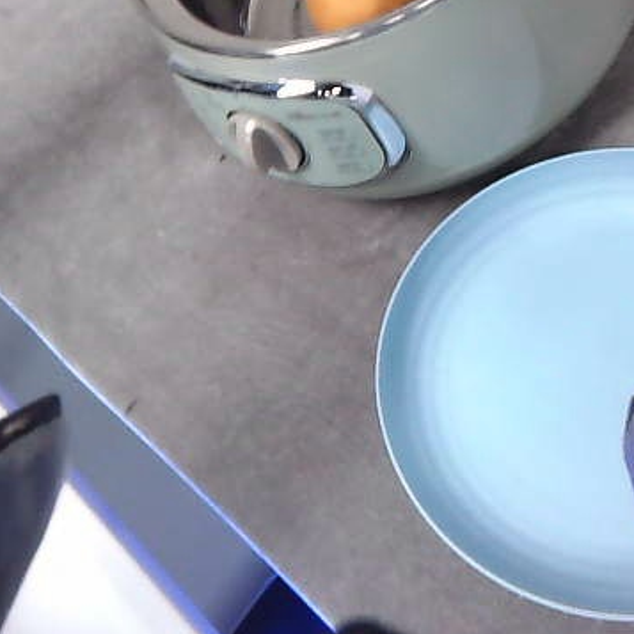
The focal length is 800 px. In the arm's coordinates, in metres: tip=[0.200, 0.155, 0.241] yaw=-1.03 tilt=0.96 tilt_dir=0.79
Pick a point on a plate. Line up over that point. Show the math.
Plate: pixel (601, 352)
Going straight down, the gripper lands at: (533, 613)
Gap right in the picture ≈ 0.043 m
Gap up in the picture ≈ 0.103 m
Picture right, in the arm's axes = (cos(yaw), sin(yaw)) = (cos(-1.03), sin(-1.03)) = (0.515, -0.857)
Picture up, in the arm's axes = (-sin(yaw), cos(yaw)) = (0.857, 0.515)
Move = gap right · picture right + gap up · picture up = 0.043 · (0.515, -0.857) + 0.103 · (0.857, 0.515) = (0.110, 0.016) m
Target = tip + move = (0.200, 0.155) + (0.110, 0.016) = (0.310, 0.171) m
Distance to move = √(0.110² + 0.016²) = 0.111 m
Lined up to begin with (within 0.02 m)? 0.111 ≥ 0.02, so no
